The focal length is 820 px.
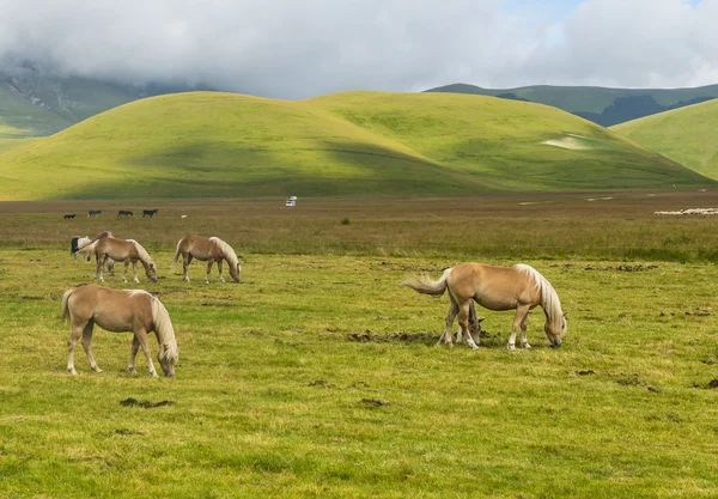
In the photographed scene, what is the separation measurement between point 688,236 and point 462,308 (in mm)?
33145

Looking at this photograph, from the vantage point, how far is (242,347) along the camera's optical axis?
19641 mm

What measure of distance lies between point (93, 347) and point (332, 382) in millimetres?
6694

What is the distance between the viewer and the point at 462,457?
10977mm

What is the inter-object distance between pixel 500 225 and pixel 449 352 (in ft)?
152

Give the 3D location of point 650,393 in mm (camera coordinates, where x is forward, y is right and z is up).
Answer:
(15062, 5356, -2640)

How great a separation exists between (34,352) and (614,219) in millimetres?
60227

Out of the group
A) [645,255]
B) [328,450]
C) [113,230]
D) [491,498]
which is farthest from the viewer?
[113,230]

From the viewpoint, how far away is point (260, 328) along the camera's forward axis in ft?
73.4

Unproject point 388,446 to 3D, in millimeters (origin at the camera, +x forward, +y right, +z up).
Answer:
(11508, 412, -2773)

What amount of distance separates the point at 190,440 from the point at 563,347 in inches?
426

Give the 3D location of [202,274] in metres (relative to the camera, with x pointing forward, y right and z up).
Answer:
(36.47, -6.95, -1.12)

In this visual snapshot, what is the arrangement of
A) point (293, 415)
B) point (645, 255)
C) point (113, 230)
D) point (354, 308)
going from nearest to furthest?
point (293, 415) → point (354, 308) → point (645, 255) → point (113, 230)

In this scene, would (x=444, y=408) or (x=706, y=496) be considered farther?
(x=444, y=408)

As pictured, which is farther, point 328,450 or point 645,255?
point 645,255

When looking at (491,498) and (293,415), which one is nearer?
(491,498)

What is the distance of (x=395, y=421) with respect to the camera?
13.0 metres

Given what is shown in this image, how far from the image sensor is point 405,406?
14.0 meters

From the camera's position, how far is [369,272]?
121 feet

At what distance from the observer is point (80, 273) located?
3556 centimetres

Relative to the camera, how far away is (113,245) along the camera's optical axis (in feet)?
107

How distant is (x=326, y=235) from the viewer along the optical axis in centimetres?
5809

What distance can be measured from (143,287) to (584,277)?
17891 mm
